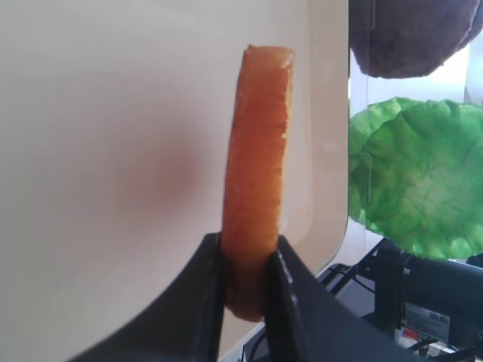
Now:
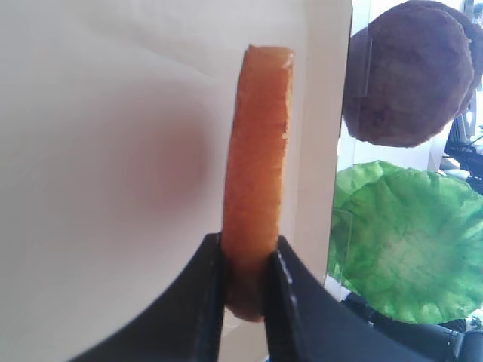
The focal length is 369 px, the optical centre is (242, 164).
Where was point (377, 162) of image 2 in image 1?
[395, 99]
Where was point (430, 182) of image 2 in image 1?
[450, 111]
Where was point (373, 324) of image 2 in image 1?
[409, 272]
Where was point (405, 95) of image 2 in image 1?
[414, 20]
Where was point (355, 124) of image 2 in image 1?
[365, 61]
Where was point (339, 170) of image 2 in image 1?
[354, 114]
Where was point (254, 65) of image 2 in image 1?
moved
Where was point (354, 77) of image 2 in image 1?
[360, 10]
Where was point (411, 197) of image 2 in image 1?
[431, 130]
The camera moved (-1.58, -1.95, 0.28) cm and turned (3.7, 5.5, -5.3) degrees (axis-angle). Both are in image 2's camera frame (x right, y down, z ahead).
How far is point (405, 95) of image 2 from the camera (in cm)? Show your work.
In image 1: (414, 20)
Lens distortion: small
With the camera's turn undone = (414, 20) rotated by (-3.7, -5.5, 5.3) degrees = (380, 66)
Disparity in y = 66 − 95 = -29 px
Pixels from centre = 66 − 164 = -98 px
Depth = (focal length × move down − pixels from centre × move ahead) ÷ disparity = (369 × (-1.95) − (-98) × 0.28) ÷ (-29) = (-719.55 − (-27.44)) ÷ (-29) = -692.11 ÷ (-29) = 23.9 cm
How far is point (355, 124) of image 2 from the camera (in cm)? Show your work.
In image 1: (365, 61)
Lens distortion: small
With the camera's turn undone = (365, 61) rotated by (-3.7, -5.5, 5.3) degrees = (333, 98)
Disparity in y = 98 − 124 = -26 px
Pixels from centre = 98 − 164 = -66 px
Depth = (focal length × move down − pixels from centre × move ahead) ÷ disparity = (369 × (-1.95) − (-66) × 0.28) ÷ (-26) = (-719.55 − (-18.48)) ÷ (-26) = -701.07 ÷ (-26) = 27.0 cm
